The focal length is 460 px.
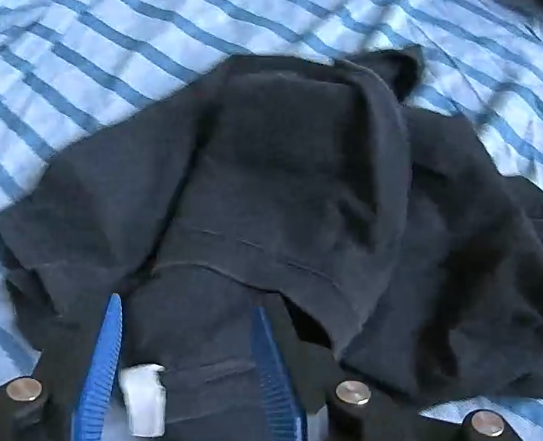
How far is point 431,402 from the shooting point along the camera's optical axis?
0.747ft

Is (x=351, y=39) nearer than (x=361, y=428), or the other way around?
(x=361, y=428)

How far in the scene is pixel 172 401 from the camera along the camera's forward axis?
209 mm

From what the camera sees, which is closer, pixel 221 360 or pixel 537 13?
pixel 221 360

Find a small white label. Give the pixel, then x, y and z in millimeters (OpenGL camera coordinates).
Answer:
(142, 398), at (-58, -87, -206)

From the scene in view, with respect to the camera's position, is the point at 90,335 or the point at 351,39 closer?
the point at 90,335

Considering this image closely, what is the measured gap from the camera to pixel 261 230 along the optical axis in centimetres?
24.4

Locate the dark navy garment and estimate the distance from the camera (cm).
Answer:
(296, 198), 25.0 cm

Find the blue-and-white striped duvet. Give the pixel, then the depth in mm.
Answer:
[40,32], 367 mm

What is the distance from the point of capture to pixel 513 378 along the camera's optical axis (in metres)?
0.22

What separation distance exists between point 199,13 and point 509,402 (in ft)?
1.22

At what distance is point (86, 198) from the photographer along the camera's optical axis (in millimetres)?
267

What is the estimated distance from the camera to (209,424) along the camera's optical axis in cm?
21.3

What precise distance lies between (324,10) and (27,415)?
375 millimetres

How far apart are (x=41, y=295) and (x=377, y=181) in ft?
0.68

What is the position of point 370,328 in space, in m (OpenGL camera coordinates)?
(0.054, -0.057, -0.242)

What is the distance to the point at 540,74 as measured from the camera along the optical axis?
0.32 metres

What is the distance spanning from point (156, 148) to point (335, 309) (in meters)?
0.14

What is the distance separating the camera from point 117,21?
1.220ft

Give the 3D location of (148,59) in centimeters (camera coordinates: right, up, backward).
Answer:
(-9.7, 13.0, -35.2)
